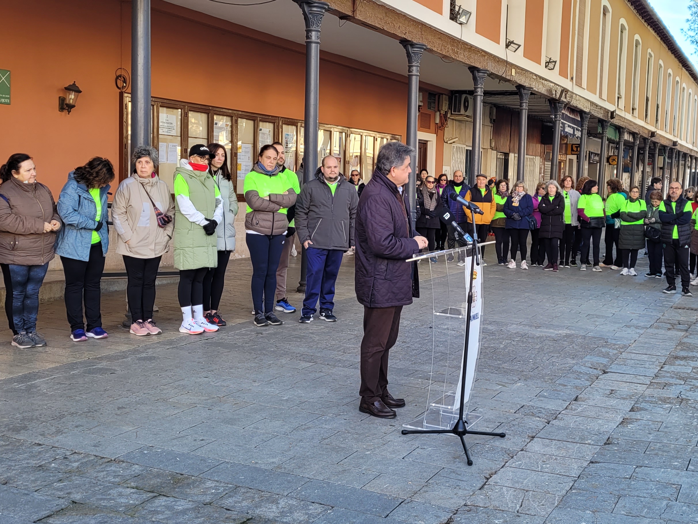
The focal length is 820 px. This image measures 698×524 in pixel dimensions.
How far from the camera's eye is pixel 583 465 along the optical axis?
4323 millimetres

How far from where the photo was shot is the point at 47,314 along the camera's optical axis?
27.6 feet

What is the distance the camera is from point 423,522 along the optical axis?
3.56 meters

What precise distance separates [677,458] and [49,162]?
27.5 feet

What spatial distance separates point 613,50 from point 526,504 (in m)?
24.5

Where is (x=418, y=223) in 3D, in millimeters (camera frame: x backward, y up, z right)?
(-14762, 702, 1255)

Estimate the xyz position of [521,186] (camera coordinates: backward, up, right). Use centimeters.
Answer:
(-1485, 138, 317)

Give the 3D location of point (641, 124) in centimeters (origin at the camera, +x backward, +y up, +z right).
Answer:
(-3000, 514, 1094)

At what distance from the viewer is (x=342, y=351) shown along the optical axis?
710cm

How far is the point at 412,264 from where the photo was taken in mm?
5141

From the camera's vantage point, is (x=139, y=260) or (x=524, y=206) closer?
(x=139, y=260)

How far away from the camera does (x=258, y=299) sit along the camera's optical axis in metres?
8.23

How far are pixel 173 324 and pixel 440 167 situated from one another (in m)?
13.4

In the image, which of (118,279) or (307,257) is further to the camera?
(118,279)

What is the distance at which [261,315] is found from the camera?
8.24 meters

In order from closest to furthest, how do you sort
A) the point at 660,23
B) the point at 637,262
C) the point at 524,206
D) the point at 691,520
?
the point at 691,520 < the point at 524,206 < the point at 637,262 < the point at 660,23

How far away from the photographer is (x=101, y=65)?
1085 centimetres

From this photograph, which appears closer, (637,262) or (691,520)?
(691,520)

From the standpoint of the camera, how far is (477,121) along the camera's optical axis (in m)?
15.5

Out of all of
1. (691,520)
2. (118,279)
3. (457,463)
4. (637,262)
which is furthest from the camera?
(637,262)

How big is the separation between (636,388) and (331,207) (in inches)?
140

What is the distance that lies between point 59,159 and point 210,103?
2.96 meters

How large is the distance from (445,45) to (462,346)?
918cm
